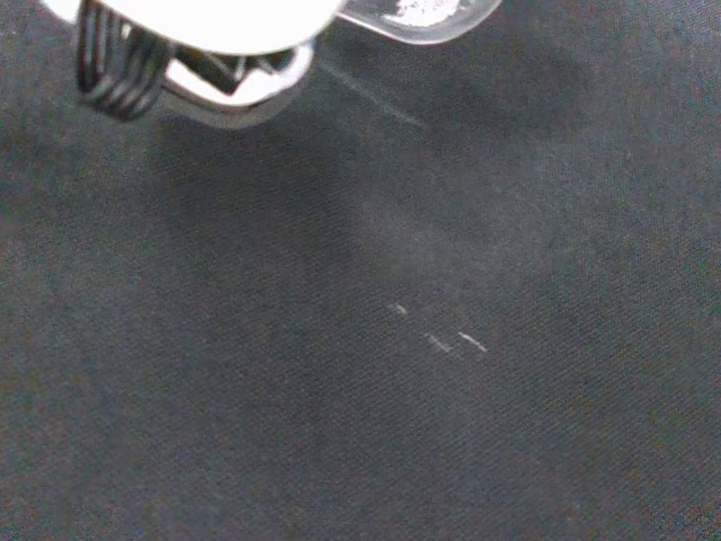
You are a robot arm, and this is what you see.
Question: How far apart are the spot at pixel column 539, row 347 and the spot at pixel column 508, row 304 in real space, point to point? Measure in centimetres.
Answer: 1.0

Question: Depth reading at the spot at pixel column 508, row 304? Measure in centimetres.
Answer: 13.0

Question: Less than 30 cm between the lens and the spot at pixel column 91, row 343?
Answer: Yes

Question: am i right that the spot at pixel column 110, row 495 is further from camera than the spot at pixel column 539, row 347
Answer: No

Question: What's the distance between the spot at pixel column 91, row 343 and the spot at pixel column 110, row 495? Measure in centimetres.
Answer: 2.4

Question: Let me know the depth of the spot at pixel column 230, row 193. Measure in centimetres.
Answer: 12.7

